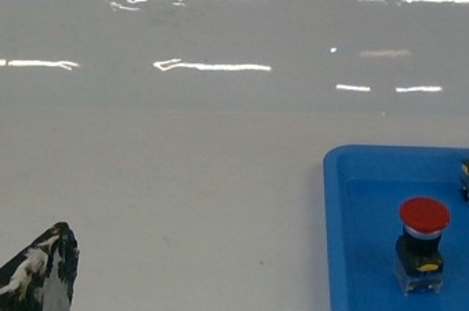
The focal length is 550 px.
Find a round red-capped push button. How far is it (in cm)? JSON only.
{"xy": [424, 215], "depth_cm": 42.7}
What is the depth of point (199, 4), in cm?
73.4
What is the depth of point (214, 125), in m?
0.710
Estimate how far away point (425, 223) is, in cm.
41.9
